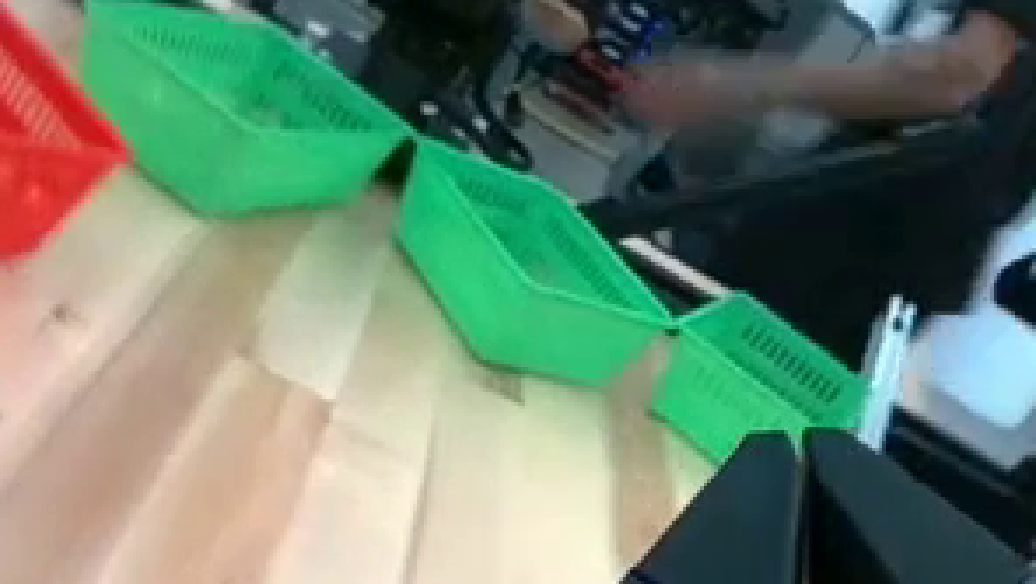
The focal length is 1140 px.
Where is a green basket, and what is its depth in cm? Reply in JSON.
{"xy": [246, 127], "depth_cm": 52.2}
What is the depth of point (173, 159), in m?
0.537
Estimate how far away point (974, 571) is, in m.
0.074
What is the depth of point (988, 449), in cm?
98.9
